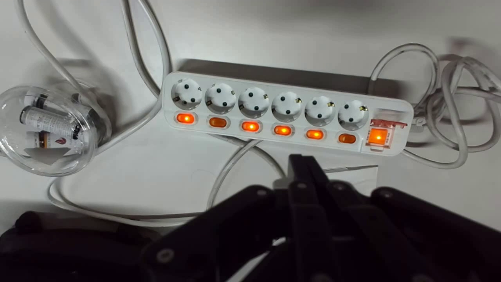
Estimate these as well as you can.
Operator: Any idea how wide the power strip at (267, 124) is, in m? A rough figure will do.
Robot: About 0.07 meters
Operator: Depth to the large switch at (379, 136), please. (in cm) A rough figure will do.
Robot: About 37 centimeters
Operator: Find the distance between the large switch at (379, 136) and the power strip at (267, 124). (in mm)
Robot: About 145 millimeters
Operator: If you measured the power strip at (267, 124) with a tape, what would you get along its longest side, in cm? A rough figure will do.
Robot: About 31 centimeters
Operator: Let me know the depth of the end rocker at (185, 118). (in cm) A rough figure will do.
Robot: About 37 centimeters
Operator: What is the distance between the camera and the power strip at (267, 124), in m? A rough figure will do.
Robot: About 0.37 meters
